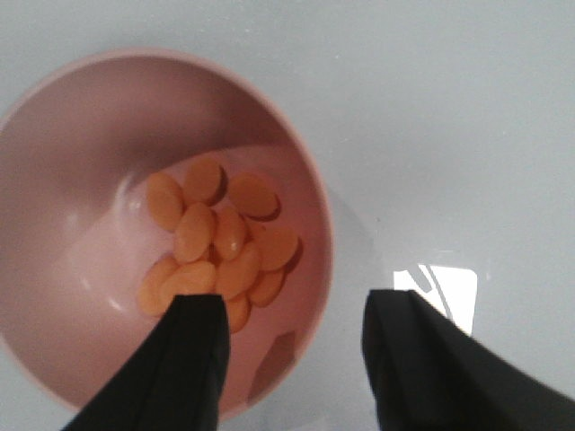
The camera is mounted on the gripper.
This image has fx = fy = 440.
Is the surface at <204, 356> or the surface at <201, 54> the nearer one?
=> surface at <204, 356>
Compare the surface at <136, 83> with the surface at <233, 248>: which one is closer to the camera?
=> surface at <136, 83>
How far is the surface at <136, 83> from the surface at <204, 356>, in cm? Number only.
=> 12.1
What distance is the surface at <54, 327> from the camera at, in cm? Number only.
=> 18.9
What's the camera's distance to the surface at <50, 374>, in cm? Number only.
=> 17.6
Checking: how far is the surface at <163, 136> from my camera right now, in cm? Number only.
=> 19.8
